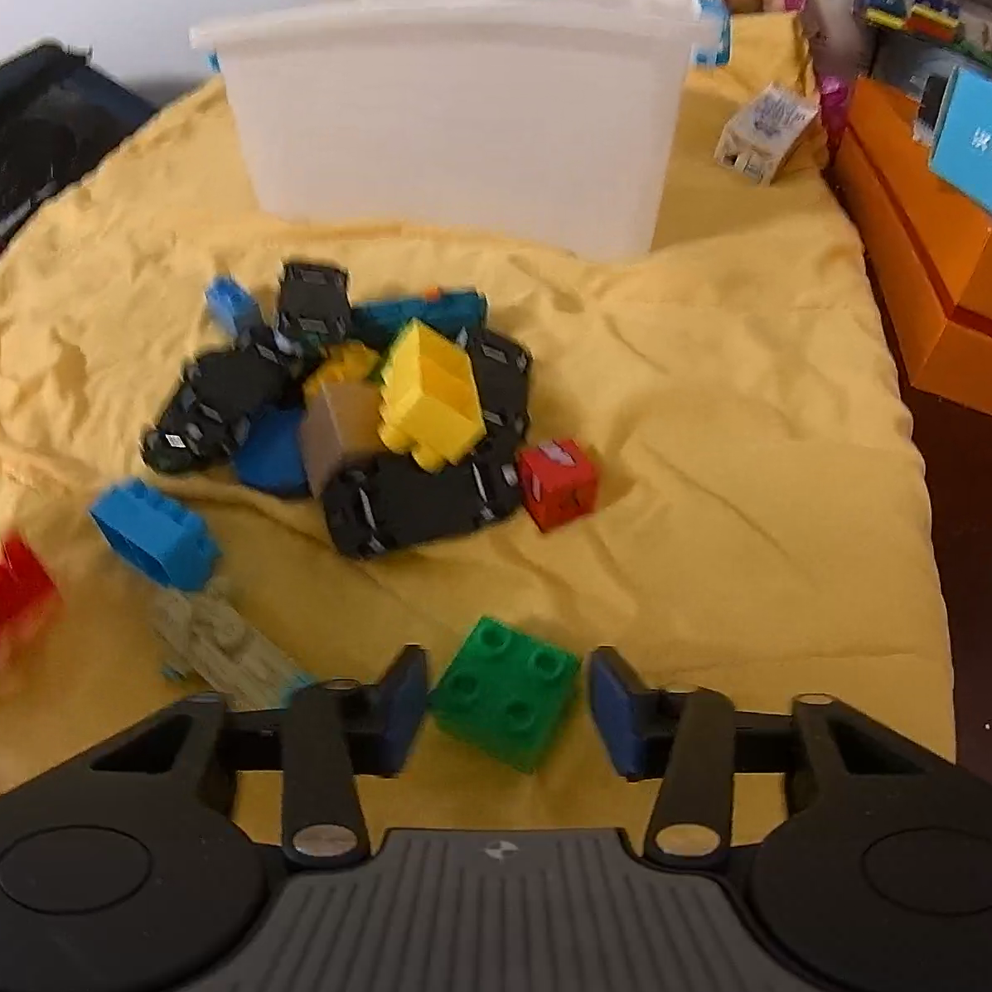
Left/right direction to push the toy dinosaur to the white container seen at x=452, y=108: right.
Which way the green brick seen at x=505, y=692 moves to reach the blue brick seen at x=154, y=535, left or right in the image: left.
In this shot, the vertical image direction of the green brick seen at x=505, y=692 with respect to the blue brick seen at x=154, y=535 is down.
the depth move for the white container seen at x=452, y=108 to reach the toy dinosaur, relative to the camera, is closer
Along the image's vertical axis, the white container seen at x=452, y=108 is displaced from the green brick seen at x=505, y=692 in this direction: up.
